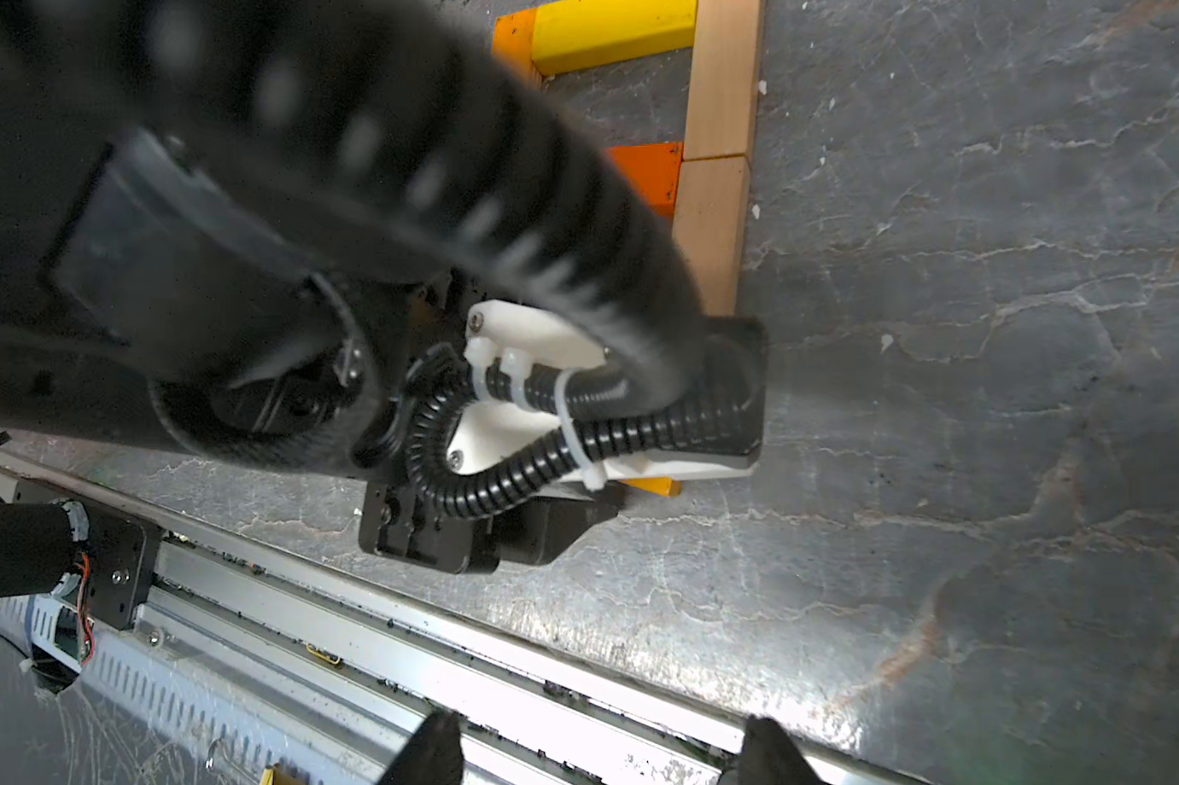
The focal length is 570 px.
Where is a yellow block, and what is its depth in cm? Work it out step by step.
Position in the image: (628, 20)
Edge pixels: (533, 40), (696, 5)
Span in pixels = sqrt((696 - 533)^2 + (40 - 5)^2) = 167 px
Physical span: about 8.9 cm
Depth = focal length * physical span / span in pixels = 570 * 8.9 / 167 = 30.4 cm
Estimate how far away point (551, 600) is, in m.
0.278
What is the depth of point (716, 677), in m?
0.243
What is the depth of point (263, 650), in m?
0.353
